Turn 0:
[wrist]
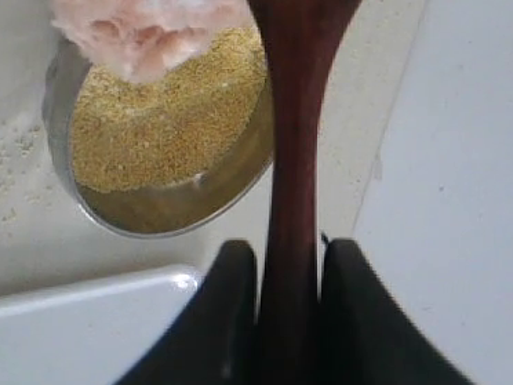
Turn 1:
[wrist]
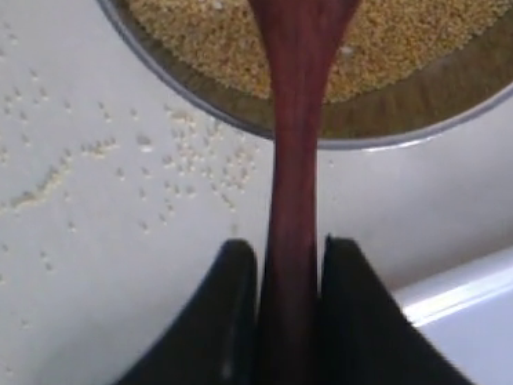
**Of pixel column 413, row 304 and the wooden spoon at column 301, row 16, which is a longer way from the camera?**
pixel column 413, row 304

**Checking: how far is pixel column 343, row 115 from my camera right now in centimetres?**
18.4

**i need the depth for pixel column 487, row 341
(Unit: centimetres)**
25.3

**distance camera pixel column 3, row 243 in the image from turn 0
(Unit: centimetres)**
37.4

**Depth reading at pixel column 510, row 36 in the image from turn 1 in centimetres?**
17.9

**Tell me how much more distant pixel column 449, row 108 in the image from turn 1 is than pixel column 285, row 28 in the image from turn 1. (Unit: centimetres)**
5.5

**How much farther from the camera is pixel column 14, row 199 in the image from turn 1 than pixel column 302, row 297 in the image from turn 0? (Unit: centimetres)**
13.5

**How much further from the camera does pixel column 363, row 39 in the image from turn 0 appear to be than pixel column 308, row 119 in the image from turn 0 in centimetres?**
37.3

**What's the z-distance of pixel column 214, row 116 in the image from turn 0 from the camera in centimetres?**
37.8

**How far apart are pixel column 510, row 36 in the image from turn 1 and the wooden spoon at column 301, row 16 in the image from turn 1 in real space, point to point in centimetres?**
8.8

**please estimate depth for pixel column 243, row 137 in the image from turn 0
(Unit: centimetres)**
39.1

